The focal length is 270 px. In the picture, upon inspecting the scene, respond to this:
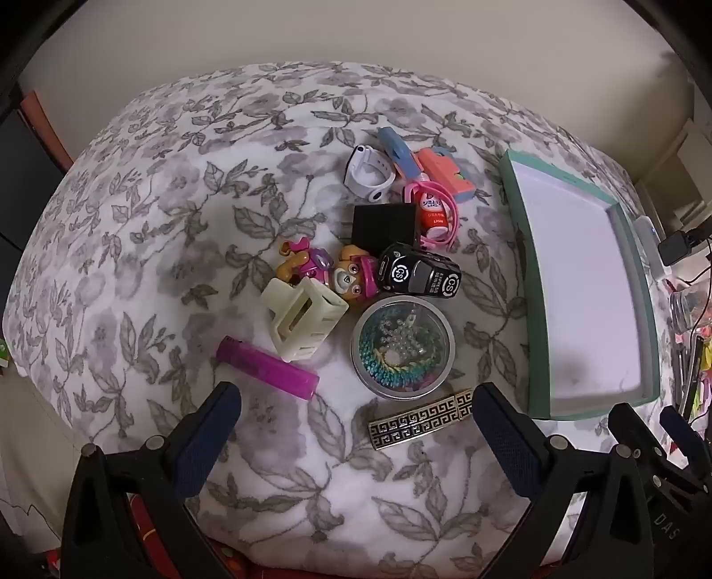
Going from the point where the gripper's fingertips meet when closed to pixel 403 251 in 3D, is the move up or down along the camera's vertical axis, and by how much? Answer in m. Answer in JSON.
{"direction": "up", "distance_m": 0.070}

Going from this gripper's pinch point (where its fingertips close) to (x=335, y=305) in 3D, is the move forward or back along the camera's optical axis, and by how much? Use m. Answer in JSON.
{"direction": "forward", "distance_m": 0.047}

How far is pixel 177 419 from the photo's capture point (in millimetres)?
176

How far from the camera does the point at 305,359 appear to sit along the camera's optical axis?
7.77 inches

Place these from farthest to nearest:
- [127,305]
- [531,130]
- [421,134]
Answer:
[531,130]
[421,134]
[127,305]

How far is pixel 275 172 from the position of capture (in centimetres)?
25.8

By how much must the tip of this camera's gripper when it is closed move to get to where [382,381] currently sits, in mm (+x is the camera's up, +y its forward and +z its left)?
(-12, 36, -18)

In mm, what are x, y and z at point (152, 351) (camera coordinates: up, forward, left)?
(-40, 192, 179)

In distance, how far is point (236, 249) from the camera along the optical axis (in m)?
0.23

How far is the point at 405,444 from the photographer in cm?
18.0

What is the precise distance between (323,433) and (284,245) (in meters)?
0.14

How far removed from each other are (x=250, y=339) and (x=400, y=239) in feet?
0.45

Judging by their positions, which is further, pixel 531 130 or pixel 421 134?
pixel 531 130

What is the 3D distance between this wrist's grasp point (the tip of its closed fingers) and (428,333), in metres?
0.07

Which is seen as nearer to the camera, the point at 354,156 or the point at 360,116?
the point at 354,156

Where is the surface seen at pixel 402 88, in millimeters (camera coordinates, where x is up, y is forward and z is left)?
(346, 331, -76)

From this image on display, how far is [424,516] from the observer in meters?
0.16

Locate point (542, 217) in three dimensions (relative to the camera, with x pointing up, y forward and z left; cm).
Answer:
(10.2, 25.1, -21.7)

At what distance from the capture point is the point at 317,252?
190 mm

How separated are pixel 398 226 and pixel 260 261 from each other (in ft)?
0.39

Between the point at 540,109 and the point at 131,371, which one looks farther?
the point at 540,109

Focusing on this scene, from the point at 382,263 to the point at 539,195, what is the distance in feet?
0.83

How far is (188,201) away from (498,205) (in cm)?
34.0

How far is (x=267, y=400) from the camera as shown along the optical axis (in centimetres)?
18.6

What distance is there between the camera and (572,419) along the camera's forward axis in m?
0.16

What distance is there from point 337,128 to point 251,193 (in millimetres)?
136

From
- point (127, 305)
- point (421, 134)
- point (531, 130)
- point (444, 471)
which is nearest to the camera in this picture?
point (444, 471)
